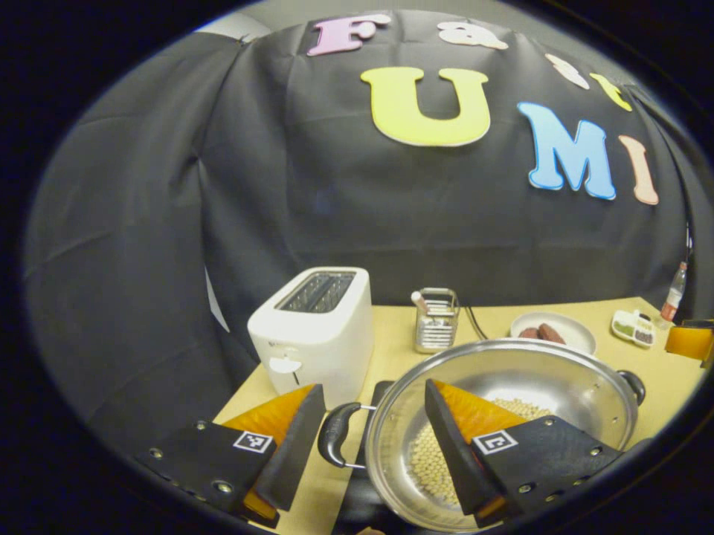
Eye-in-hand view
<question>Camera distance of point (568, 322)?</question>
<answer>Close to 37.8 cm.</answer>
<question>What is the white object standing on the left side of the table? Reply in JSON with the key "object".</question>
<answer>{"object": "toaster"}</answer>
<question>What depth would a depth sensor at the camera report for the toaster at (317, 331)?</question>
<answer>I'd say 23.9 cm.</answer>
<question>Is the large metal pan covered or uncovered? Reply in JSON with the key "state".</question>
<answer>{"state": "uncovered"}</answer>
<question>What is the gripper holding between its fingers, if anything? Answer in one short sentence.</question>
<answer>The gripper does not appear to be holding anything between its fingers.</answer>
<question>what is distance of point (569, 200) to the camera</question>
<answer>44.8 cm from the camera.</answer>
